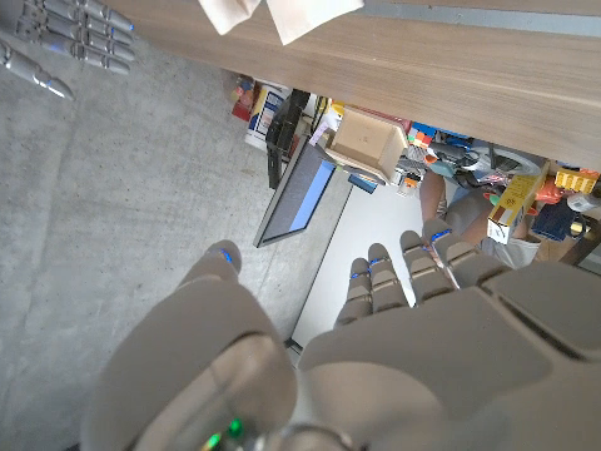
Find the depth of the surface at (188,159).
Depth: 116.5 cm.

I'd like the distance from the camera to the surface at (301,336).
Close to 265.7 cm.

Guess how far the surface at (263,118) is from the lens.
110.9 cm, roughly.

